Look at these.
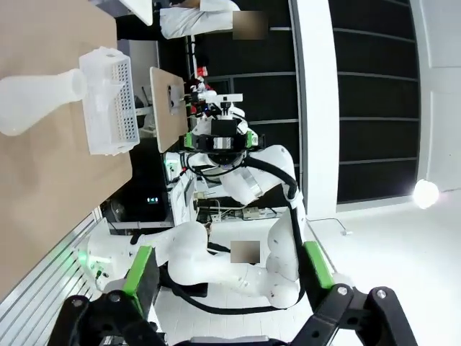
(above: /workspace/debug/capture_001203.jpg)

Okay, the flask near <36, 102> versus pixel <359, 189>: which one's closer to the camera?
the flask near <36, 102>

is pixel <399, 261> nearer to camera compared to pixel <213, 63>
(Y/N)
Y

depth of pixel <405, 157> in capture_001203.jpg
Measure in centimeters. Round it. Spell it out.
four hundred fifty-one centimetres

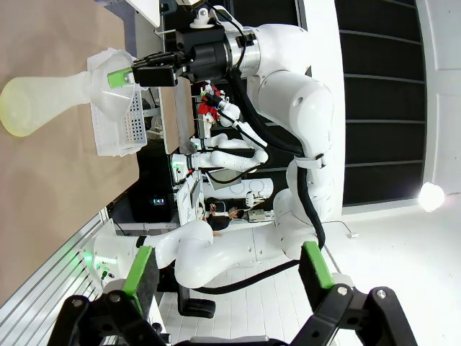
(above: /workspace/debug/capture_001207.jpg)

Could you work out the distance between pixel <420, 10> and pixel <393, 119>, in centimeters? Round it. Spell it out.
two hundred fifty-three centimetres

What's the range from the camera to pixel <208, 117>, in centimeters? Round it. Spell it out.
three hundred eighty-six centimetres

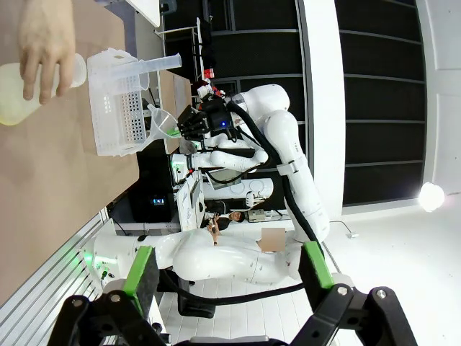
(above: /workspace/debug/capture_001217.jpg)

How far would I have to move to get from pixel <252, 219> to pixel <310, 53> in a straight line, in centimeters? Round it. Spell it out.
three hundred eight centimetres

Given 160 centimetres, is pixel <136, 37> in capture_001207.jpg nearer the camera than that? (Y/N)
N

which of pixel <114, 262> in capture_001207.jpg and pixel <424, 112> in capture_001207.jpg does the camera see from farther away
pixel <424, 112> in capture_001207.jpg

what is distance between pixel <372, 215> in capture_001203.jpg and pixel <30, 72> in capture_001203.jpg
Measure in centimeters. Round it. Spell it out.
five hundred three centimetres

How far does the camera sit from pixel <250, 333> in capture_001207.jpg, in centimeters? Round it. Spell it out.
two hundred twenty centimetres

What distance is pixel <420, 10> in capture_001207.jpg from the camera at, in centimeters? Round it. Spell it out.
three hundred thirty-eight centimetres

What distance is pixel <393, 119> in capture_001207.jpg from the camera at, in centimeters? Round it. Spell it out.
four hundred twenty-two centimetres

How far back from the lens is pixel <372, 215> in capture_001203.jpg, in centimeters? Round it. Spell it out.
four hundred twenty-eight centimetres

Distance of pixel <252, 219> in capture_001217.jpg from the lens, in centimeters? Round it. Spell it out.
four hundred sixty-three centimetres

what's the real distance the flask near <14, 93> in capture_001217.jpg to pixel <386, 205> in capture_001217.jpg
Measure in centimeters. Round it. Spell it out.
five hundred fifty-three centimetres

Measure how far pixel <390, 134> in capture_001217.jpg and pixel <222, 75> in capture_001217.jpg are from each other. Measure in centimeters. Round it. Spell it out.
three hundred thirty-four centimetres

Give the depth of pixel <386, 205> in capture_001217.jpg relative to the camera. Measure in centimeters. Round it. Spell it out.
four hundred fifty-three centimetres

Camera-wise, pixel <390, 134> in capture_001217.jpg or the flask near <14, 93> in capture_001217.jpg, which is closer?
the flask near <14, 93> in capture_001217.jpg

